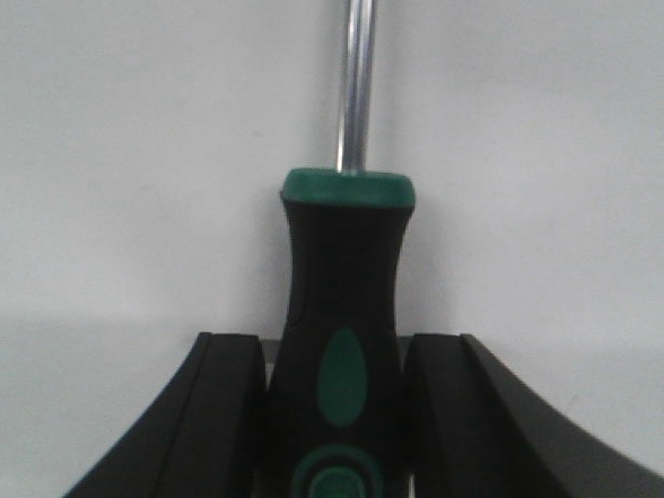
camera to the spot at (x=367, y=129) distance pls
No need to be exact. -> From the viewpoint of this photo, the spot at (x=367, y=129) is 116 mm away.
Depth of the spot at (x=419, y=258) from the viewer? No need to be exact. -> The estimated depth of the spot at (x=419, y=258) from the camera is 128 mm.
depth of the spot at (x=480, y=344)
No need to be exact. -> The spot at (x=480, y=344) lies at roughly 110 mm from the camera.
